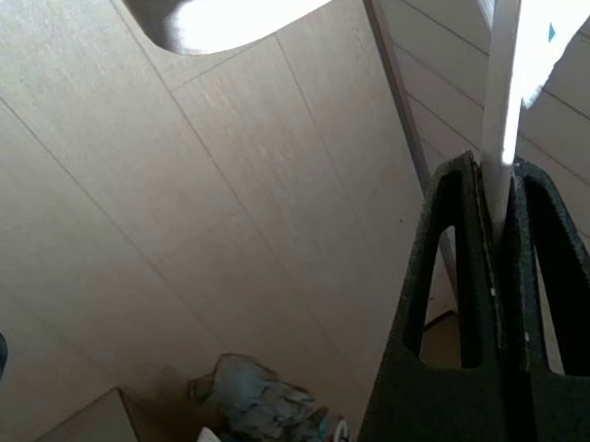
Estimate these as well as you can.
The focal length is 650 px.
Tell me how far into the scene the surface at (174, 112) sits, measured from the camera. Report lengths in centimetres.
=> I'd say 111.4 centimetres.
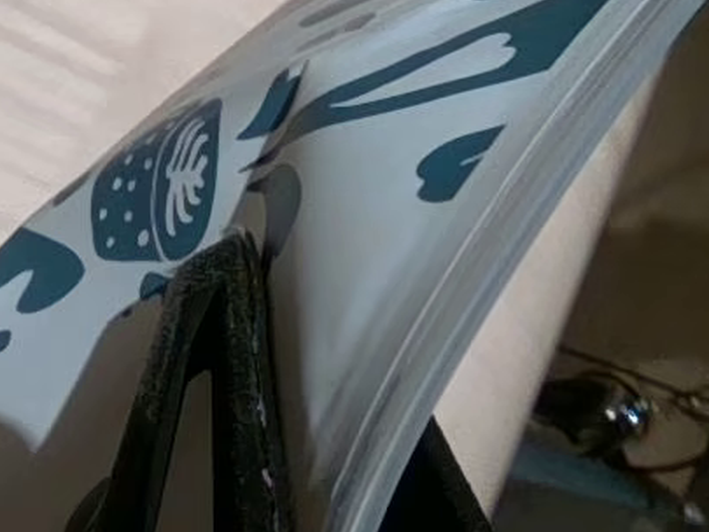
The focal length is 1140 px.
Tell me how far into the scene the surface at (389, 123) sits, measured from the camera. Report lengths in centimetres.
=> I'd say 12.4 centimetres.
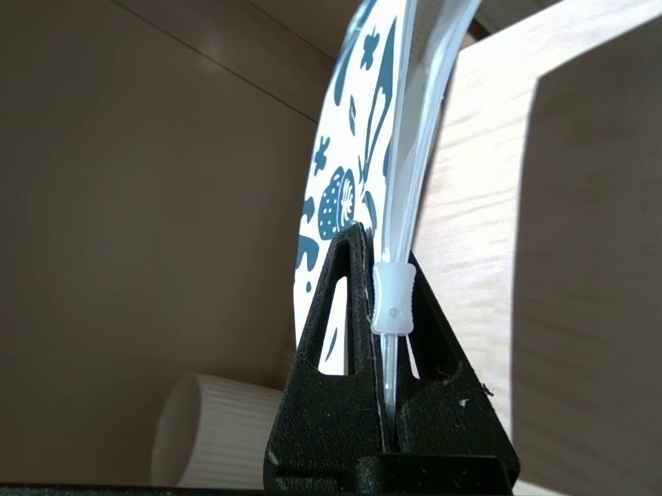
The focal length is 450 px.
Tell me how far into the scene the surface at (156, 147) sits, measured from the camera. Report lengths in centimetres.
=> I'd say 39.4 centimetres.
